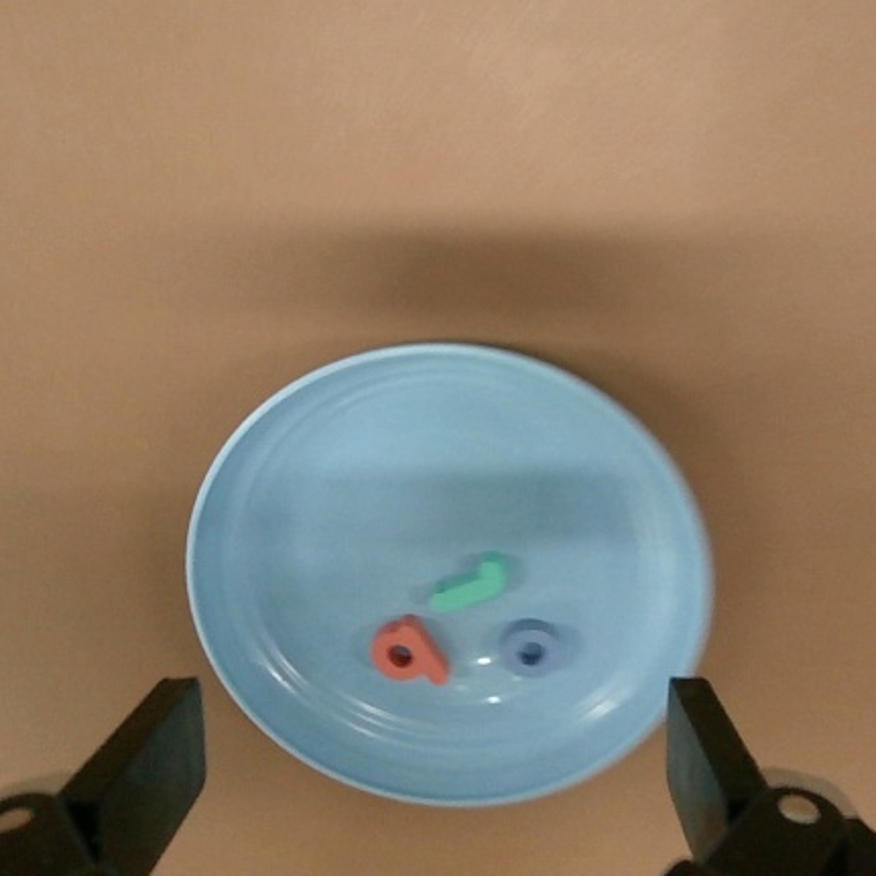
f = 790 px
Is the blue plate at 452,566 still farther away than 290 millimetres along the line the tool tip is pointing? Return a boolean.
False

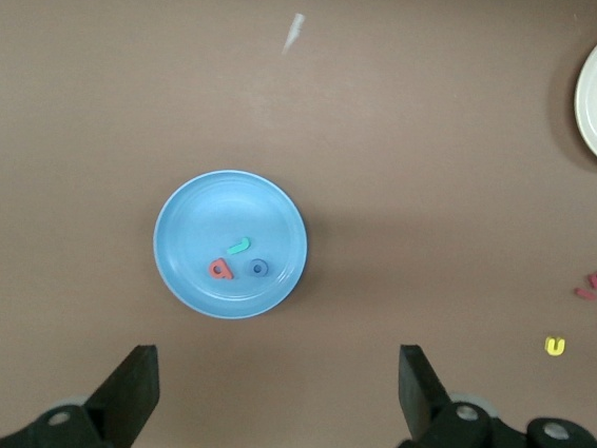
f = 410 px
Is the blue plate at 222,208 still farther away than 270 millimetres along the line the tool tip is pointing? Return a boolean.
True

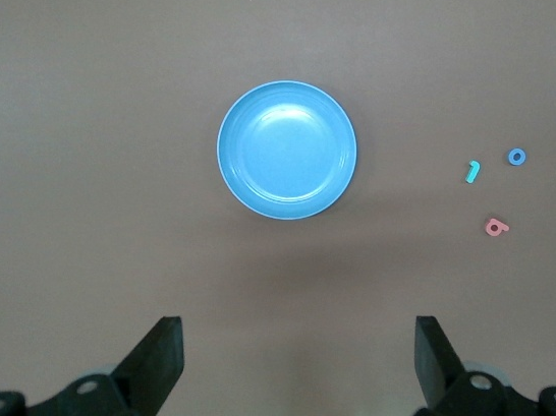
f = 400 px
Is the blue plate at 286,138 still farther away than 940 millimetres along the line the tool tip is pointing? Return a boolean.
False

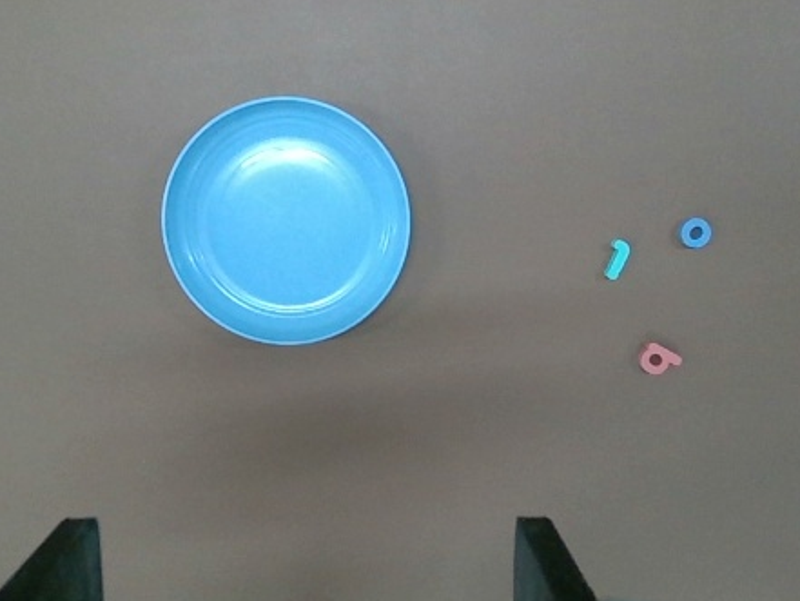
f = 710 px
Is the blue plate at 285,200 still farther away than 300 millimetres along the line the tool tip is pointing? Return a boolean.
True

